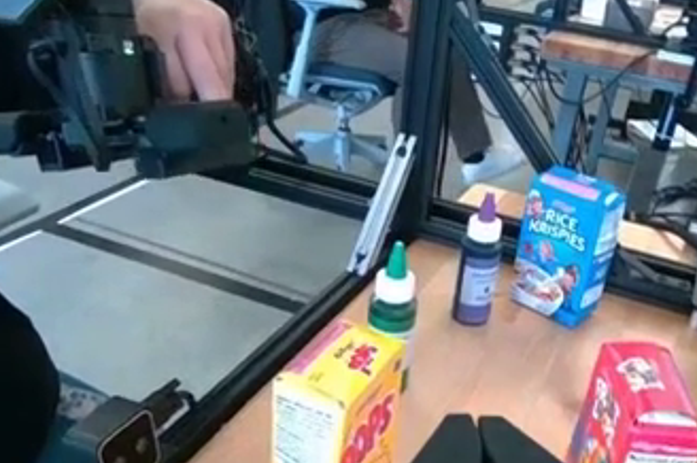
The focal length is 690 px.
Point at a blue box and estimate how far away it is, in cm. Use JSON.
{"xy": [576, 204], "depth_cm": 58.0}
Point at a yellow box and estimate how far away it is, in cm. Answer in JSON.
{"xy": [336, 389], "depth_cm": 33.3}
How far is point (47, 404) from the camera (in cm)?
72.1
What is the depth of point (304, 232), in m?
2.513
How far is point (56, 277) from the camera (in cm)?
209.7
